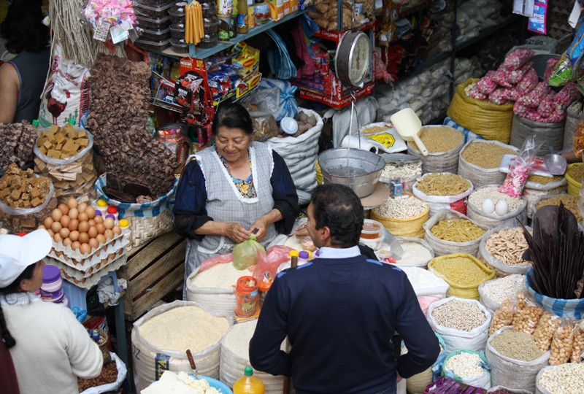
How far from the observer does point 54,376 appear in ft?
7.98

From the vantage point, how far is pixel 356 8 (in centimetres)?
473

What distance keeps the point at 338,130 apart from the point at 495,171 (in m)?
1.18

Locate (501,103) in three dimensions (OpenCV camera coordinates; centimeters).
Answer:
(157, -70, 517)

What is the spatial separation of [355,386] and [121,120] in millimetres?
2087

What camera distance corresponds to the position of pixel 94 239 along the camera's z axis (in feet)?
10.9

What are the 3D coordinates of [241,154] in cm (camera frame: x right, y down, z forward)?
(-26, -22, 356)

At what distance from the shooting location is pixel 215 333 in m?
3.15

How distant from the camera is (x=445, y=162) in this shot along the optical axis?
4.89 m

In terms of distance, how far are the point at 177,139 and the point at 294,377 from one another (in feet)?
6.48

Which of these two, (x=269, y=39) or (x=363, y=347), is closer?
(x=363, y=347)

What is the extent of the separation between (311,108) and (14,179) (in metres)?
2.37

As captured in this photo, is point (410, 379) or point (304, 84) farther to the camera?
point (304, 84)

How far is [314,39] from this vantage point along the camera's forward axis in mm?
4918

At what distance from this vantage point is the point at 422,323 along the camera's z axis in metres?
2.37

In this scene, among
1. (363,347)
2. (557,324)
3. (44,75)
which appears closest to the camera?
(363,347)

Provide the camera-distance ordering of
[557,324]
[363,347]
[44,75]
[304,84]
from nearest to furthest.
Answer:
[363,347] → [557,324] → [44,75] → [304,84]

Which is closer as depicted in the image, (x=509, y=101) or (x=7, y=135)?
(x=7, y=135)

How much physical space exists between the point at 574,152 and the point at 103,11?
289 centimetres

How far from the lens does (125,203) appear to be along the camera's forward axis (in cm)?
368

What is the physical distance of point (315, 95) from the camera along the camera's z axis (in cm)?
503

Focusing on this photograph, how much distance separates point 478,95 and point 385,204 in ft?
4.91

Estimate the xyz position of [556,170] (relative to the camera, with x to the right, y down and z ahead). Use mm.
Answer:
(1720, -173, 4488)
